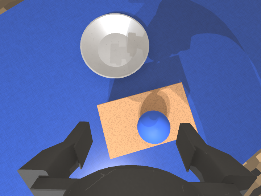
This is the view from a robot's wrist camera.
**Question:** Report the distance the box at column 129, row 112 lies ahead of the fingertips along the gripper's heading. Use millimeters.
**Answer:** about 73 millimeters

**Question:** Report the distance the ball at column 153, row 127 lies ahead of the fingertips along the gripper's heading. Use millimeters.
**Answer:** about 30 millimeters

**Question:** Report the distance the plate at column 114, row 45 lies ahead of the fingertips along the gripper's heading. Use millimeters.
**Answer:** about 221 millimeters

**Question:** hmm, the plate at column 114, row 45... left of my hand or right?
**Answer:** left

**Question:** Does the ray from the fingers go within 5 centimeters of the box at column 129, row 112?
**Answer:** yes

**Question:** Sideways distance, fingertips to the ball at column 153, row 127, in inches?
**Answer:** right: 0.9 inches

